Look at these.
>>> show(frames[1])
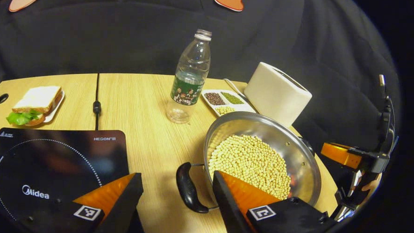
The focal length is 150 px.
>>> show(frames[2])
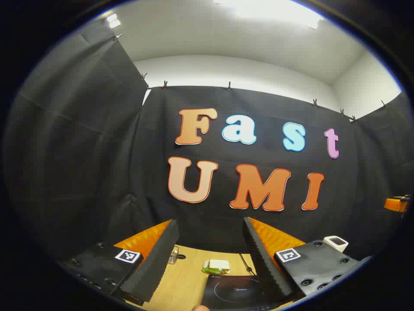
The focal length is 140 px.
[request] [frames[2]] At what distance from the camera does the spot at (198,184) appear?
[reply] Around 81.4 cm.
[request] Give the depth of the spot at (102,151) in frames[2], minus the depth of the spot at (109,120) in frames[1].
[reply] 31.8 cm.
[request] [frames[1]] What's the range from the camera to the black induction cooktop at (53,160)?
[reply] Around 11.5 cm.
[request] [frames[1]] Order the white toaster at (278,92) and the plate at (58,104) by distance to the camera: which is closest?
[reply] The plate.
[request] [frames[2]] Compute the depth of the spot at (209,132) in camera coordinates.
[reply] Around 89.0 cm.
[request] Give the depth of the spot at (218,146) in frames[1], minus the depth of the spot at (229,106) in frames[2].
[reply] -62.9 cm.
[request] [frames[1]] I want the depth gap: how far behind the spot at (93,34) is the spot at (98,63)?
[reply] Around 8.5 cm.
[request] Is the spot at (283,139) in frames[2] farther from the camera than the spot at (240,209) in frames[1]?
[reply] Yes.
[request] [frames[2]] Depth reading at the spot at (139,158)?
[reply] Around 83.3 cm.
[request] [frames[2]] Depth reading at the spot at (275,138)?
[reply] Around 82.6 cm.
